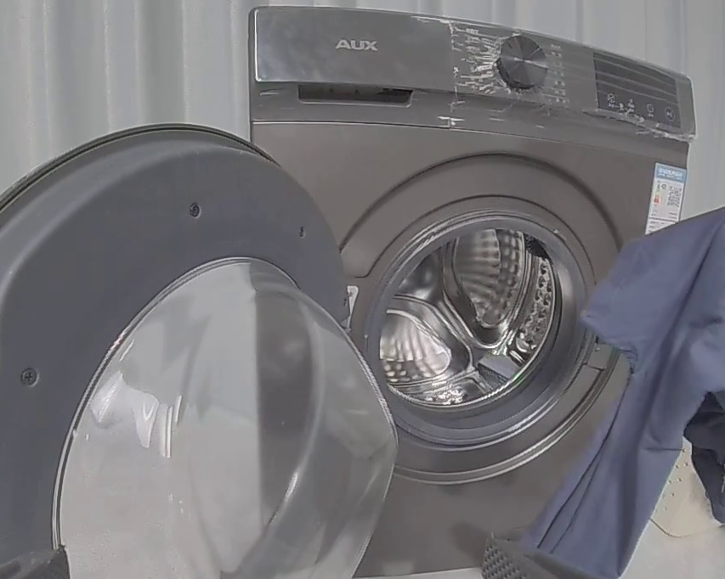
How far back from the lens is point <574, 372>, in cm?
Point <574, 372> sits 62 cm from the camera.

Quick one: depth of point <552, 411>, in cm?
From the viewpoint of this photo, point <552, 411> is 63 cm away.

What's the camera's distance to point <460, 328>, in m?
In camera coordinates, point <460, 328> has a depth of 0.89 m.

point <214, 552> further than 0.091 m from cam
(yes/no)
Yes.

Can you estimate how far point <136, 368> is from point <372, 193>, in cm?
A string stretched from point <372, 193> to point <136, 368> would measure 35 cm.

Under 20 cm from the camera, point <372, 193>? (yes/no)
No.

